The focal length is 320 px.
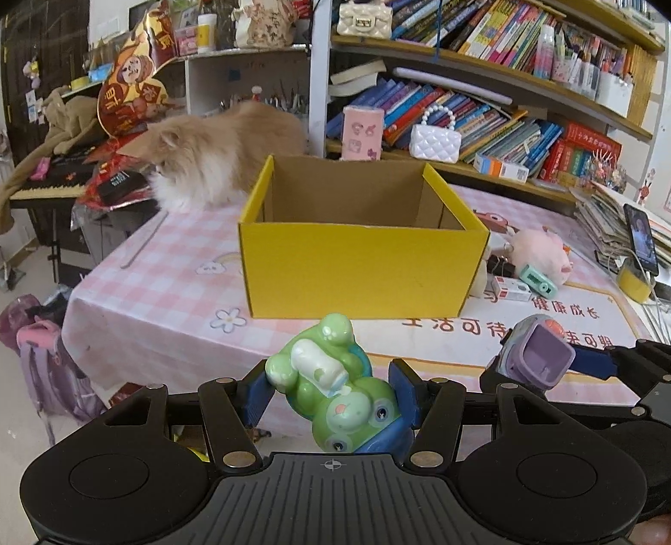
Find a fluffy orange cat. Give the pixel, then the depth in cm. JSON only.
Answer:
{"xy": [217, 160], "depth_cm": 51.0}

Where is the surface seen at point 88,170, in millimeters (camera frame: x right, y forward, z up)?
(-705, 682, 304)

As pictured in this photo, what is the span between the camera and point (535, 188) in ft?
2.322

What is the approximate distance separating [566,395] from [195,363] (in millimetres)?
425

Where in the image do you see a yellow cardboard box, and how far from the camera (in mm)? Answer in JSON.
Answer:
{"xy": [363, 266], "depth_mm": 310}

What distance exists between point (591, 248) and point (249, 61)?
3.807 ft

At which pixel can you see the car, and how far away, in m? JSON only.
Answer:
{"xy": [537, 355], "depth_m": 0.163}

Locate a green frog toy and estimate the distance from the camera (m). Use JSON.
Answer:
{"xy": [333, 386], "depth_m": 0.121}

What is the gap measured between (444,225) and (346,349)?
1.000 ft

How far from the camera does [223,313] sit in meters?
0.342

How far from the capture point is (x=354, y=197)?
0.488 m

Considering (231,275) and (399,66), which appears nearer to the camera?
(231,275)

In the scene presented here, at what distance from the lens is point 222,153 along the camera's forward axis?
515 millimetres

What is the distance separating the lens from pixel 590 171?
25.28 inches

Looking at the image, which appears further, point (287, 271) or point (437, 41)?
point (437, 41)

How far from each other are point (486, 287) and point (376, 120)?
0.405m

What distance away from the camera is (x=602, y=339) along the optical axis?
33.5 cm

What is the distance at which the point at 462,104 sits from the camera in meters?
0.693

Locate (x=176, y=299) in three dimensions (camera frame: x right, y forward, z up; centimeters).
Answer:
(-19.2, 35.3, -3.1)

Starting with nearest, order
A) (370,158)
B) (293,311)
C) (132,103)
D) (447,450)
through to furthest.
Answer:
(447,450), (293,311), (370,158), (132,103)

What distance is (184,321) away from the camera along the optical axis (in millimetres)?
327
